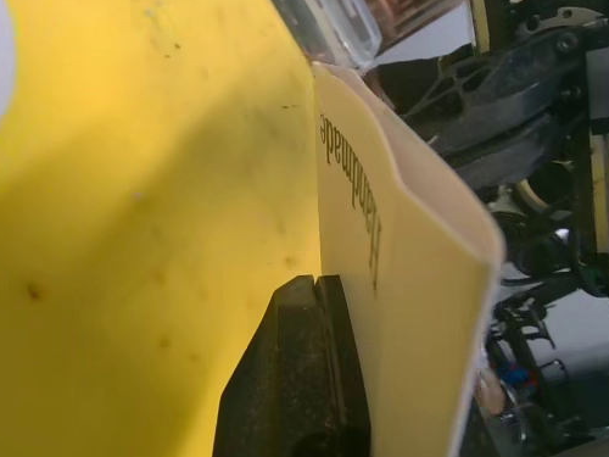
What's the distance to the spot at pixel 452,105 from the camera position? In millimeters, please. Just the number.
120
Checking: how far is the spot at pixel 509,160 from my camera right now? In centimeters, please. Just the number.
12.8
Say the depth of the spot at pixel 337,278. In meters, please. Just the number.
0.079
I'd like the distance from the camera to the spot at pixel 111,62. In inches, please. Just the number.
7.2
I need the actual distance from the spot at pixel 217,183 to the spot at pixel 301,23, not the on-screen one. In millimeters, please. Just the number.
248
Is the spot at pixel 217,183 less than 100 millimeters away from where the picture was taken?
no
